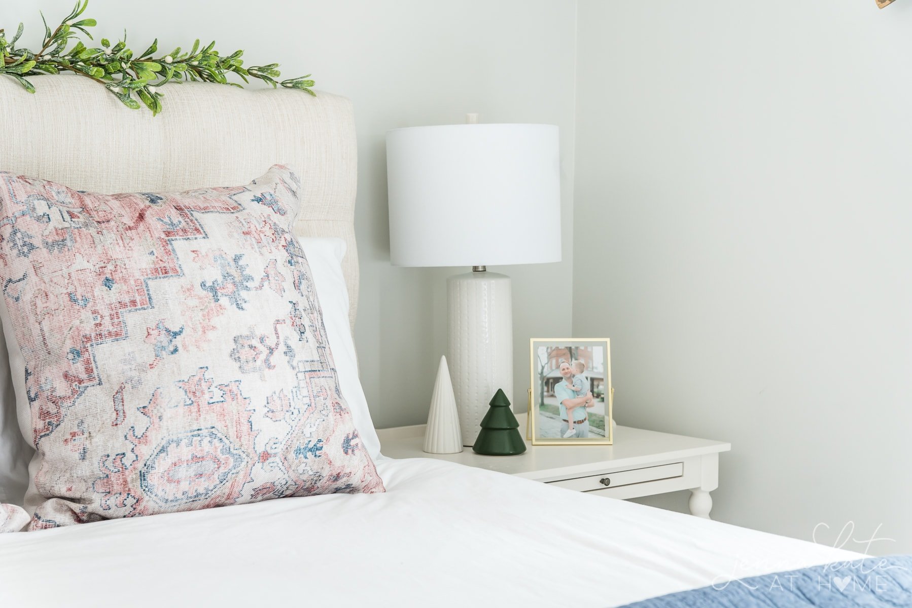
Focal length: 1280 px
Depth reading at the white pillow at (340, 330)?
[A] 103 centimetres
[B] 205 centimetres

B

Does the table lamp at (477, 232) surpass 60 centimetres in width?
[A] No
[B] Yes

A

Quick check: width of the framed photograph at (571, 391)?
[A] 7 centimetres
[B] 15 centimetres

B

The length of the table lamp at (477, 232) is what?
[A] 32 centimetres
[B] 60 centimetres

B

Let's figure out how wide the white ceramic lamp base at (480, 344) is.
[A] 11 centimetres
[B] 7 centimetres

A

Give the true size of the white ceramic lamp base at (480, 344) along its longest axis.
[A] 9 centimetres
[B] 32 centimetres
[C] 63 centimetres
[D] 17 centimetres

B

